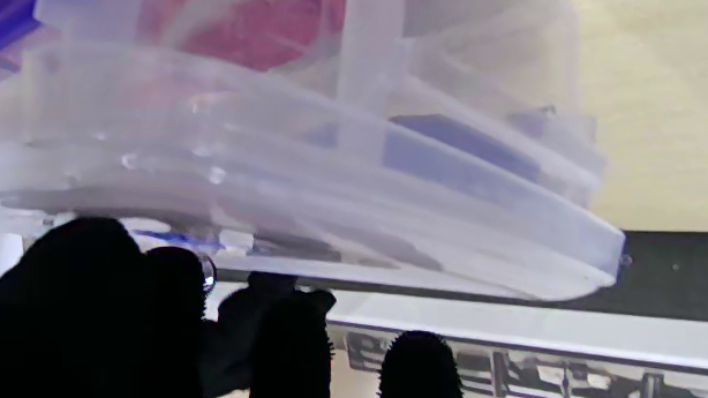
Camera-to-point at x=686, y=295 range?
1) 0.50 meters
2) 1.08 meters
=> 1
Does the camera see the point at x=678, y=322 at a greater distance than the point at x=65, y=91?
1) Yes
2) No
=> 1
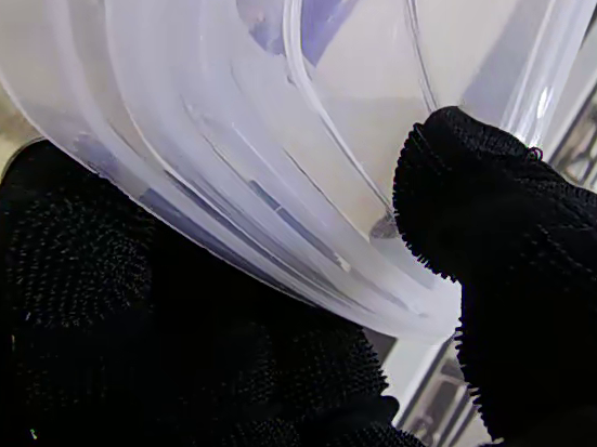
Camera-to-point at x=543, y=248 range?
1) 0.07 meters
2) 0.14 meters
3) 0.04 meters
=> 1
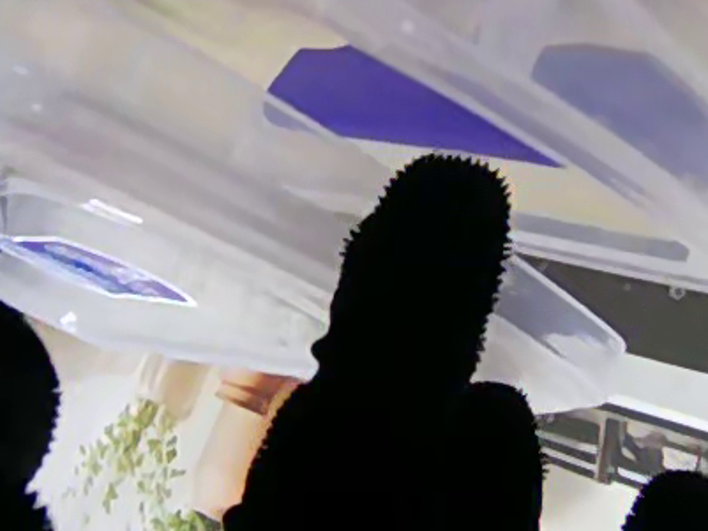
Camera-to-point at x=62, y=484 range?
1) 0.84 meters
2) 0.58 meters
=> 1
